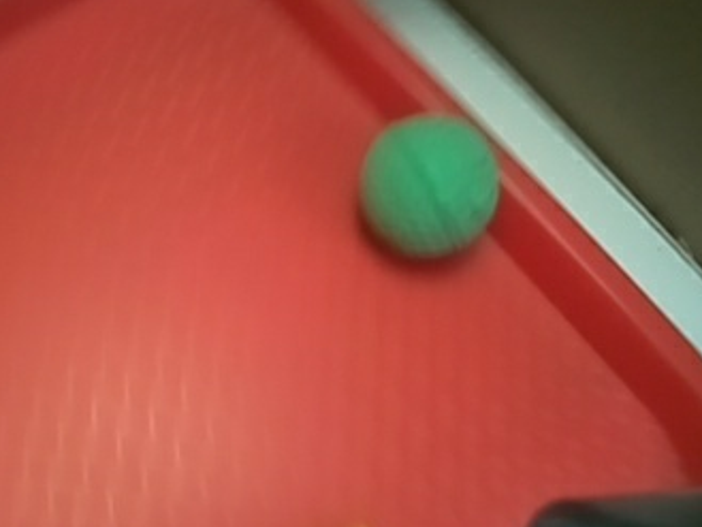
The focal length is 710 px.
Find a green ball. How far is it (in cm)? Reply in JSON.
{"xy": [429, 186], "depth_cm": 21.5}
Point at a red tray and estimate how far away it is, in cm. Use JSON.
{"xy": [73, 338], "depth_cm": 21.9}
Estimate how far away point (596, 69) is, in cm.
23.8
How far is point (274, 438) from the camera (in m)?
0.216
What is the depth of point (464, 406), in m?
0.224
